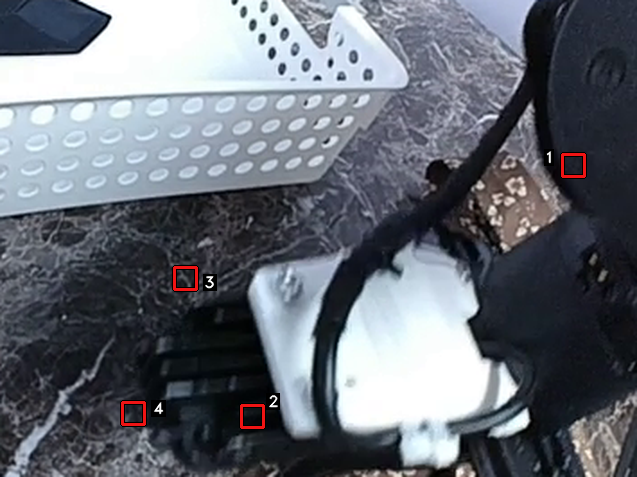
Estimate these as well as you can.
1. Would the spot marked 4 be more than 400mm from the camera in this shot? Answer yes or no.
no
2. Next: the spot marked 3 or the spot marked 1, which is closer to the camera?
the spot marked 1
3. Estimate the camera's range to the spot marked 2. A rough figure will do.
about 118mm
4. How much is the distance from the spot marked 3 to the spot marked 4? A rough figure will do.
about 69mm
